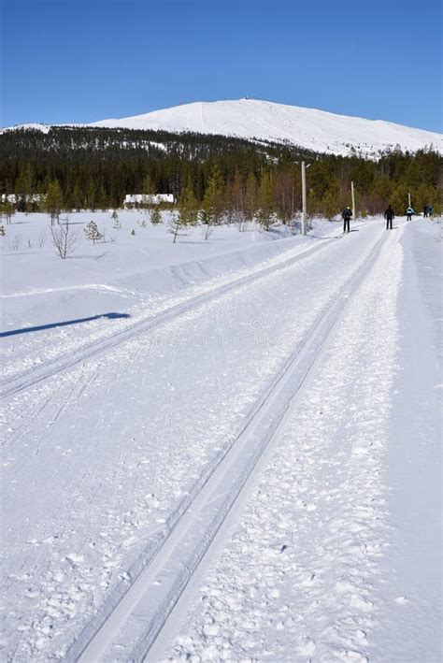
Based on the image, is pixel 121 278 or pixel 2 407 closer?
pixel 2 407

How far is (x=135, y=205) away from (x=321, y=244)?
52.7 m

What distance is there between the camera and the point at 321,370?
6137 millimetres

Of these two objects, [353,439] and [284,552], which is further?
[353,439]

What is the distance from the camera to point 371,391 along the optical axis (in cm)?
534

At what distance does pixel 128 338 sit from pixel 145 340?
0.96 feet

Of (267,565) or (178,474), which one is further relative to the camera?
(178,474)

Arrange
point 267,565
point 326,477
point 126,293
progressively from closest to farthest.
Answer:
point 267,565 → point 326,477 → point 126,293

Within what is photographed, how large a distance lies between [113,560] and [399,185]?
84213 millimetres

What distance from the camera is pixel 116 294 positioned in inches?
463

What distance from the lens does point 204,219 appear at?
31594 millimetres

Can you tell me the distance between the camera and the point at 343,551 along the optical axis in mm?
2885

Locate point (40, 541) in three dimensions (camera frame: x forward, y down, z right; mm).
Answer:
(3076, 1171, -1007)

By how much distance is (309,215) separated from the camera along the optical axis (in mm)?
47250

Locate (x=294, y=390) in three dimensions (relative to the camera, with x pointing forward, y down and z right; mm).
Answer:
(5500, 586, 730)

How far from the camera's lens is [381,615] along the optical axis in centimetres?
237

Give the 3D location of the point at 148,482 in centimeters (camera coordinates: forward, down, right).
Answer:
(371, 101, -49)

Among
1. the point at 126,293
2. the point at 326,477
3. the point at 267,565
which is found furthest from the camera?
the point at 126,293

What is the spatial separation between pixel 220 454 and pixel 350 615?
1.83 metres

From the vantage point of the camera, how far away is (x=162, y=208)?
54.9 m

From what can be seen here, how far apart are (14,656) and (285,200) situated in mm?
46293

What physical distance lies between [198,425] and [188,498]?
1.23 meters

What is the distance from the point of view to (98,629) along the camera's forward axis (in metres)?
2.43
